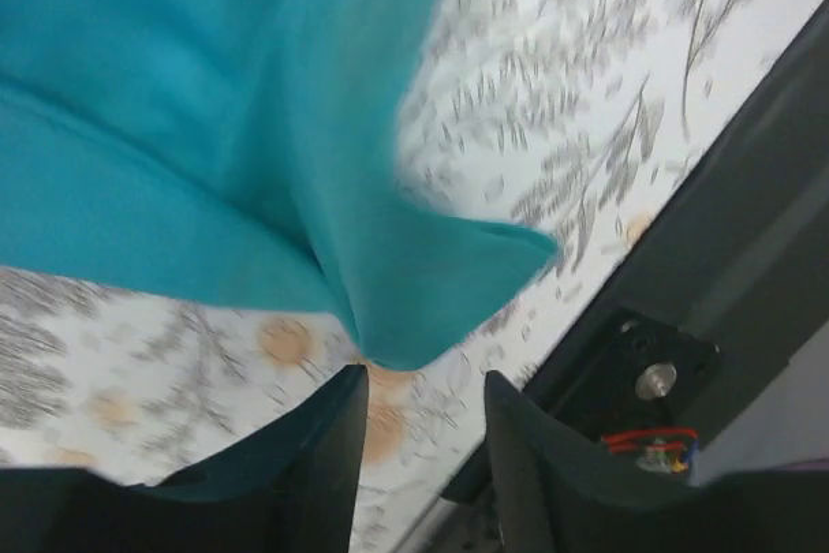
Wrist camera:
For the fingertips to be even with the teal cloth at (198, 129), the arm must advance 4.8 cm.
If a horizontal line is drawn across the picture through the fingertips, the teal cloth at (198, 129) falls above it.
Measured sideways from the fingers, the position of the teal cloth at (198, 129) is 6.0 cm left.
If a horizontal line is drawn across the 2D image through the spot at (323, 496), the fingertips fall above it.
